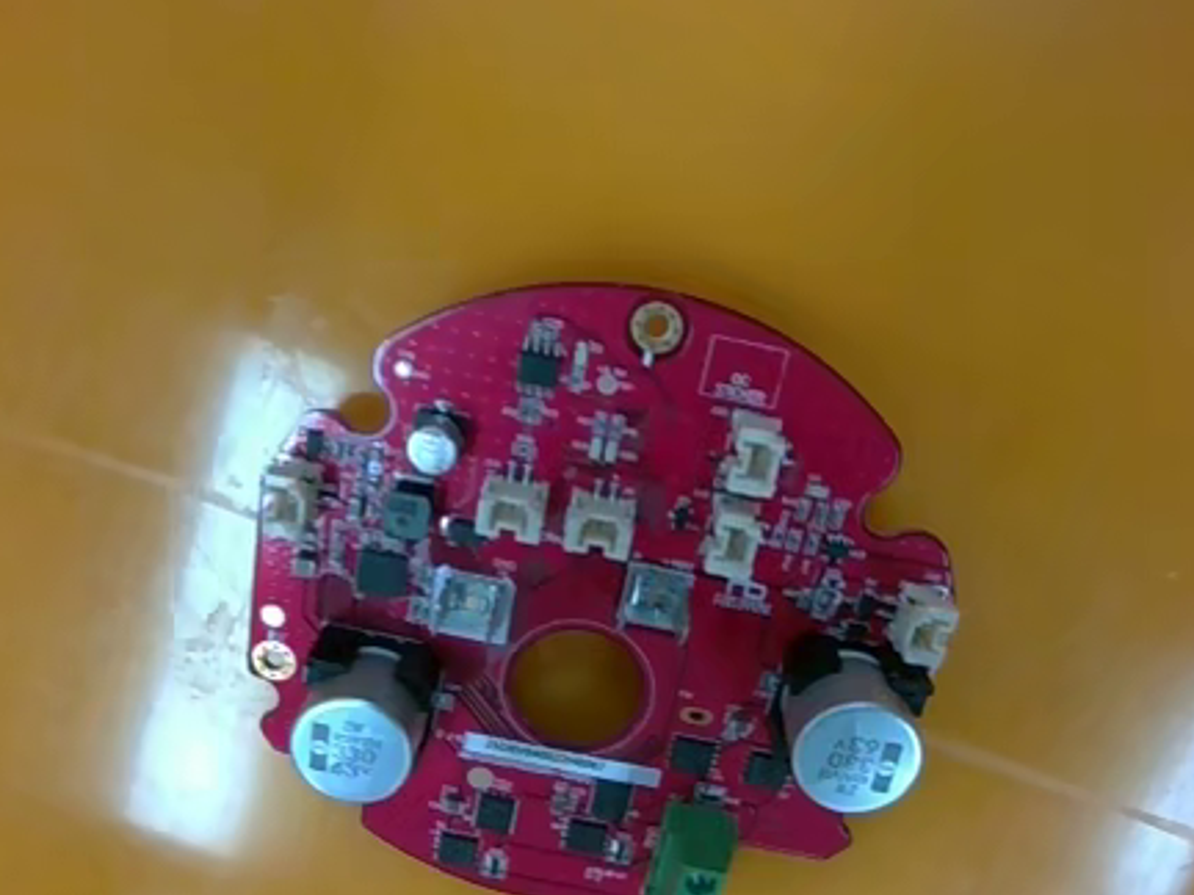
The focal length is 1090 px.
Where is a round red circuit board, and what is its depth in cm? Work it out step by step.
Pixel: (587, 614)
Endpoints: (261, 478), (923, 710)
Apparent size = √((923 - 261)² + (710 - 478)²) = 701 px
Physical size ≈ 8.8 cm
Distance = focal length · physical size / apparent size = 1090 · 8.8 / 701 = 13.7 cm
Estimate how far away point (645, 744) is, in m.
0.152
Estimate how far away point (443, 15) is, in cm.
13.6
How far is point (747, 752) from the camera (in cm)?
15.1
